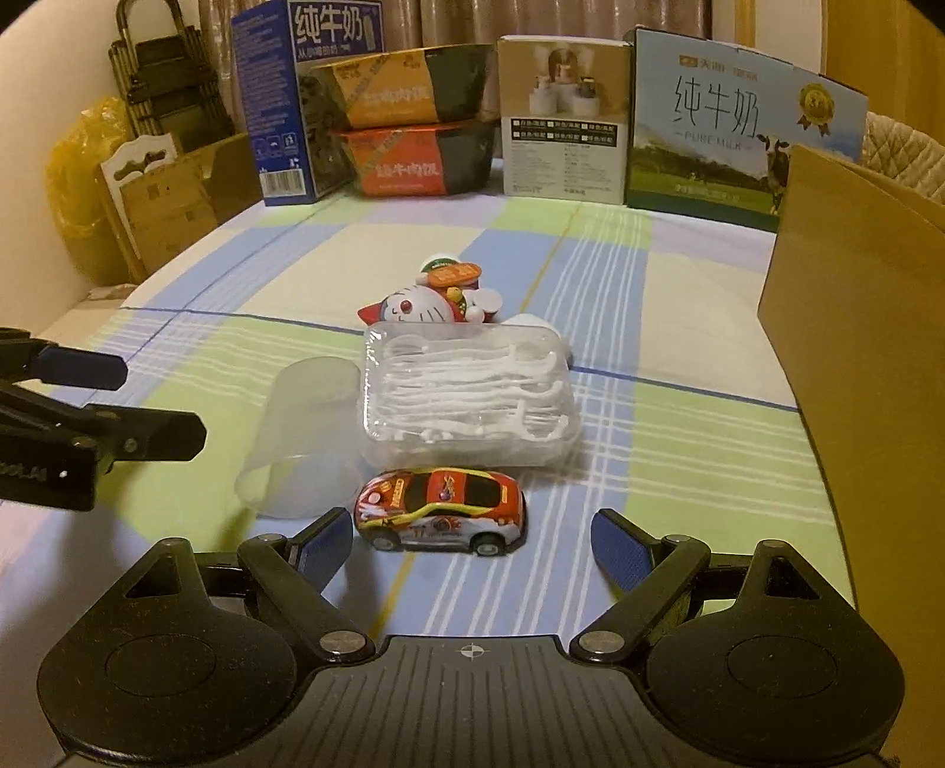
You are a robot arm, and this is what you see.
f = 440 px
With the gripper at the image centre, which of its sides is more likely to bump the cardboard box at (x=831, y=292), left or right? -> Right
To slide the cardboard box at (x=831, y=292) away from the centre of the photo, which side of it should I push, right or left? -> Left
